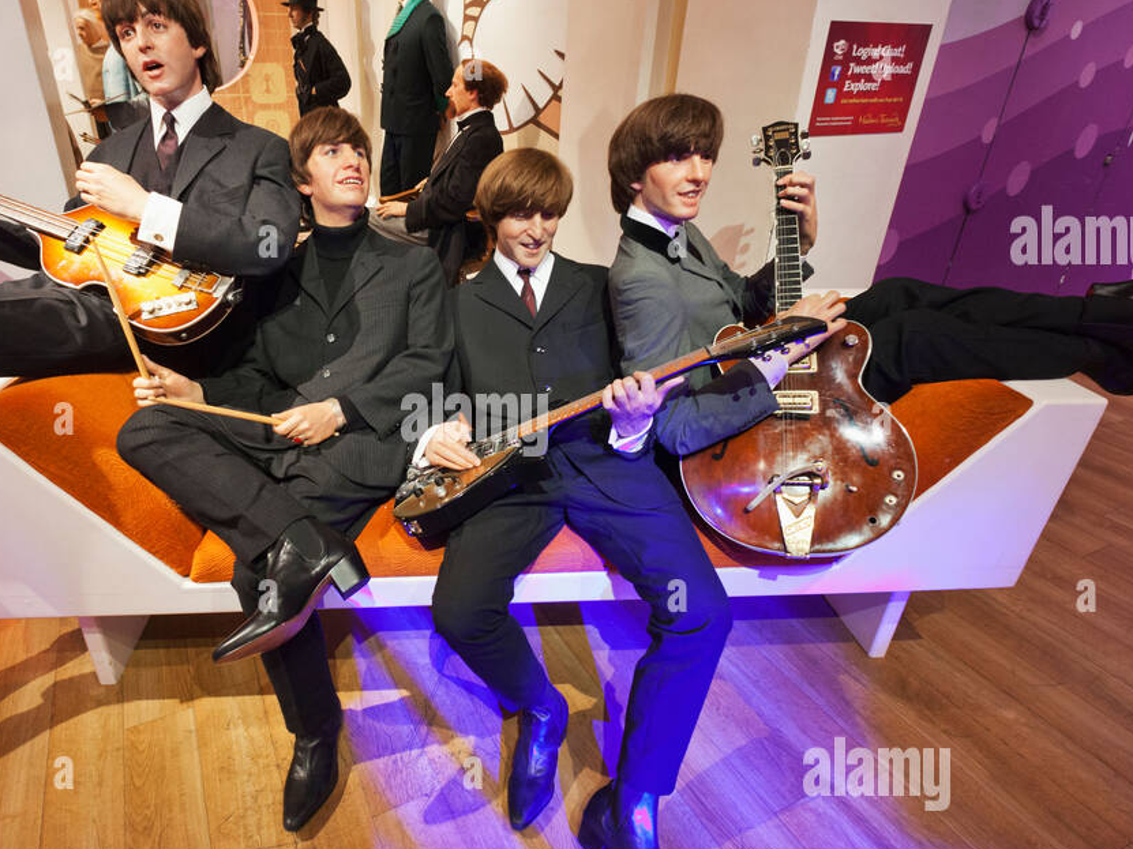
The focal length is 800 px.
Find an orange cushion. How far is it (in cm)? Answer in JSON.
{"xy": [379, 545], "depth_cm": 160.2}
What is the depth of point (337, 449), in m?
1.614
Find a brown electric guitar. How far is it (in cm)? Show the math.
Pixel: (809, 434)
Edges: (791, 121), (811, 555)
Size in pixels = √((811 - 791)² + (555 - 121)²) = 434 px
True size ≈ 87.4 cm
Distance = focal length × true size / size in pixels = 800 × 87.4 / 434 = 161.1 cm
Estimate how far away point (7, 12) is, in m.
1.863
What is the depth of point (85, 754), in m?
1.644
